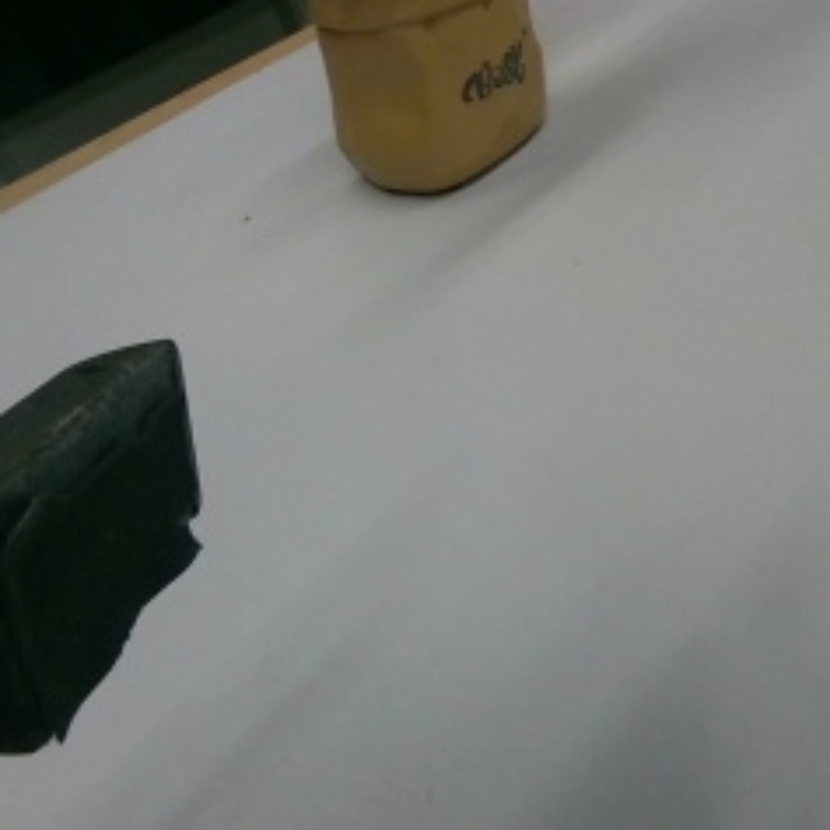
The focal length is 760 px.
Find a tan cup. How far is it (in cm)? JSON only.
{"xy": [436, 64], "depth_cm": 25.1}
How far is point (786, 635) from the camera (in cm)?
13.9
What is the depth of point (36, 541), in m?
0.068
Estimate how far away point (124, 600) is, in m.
0.081
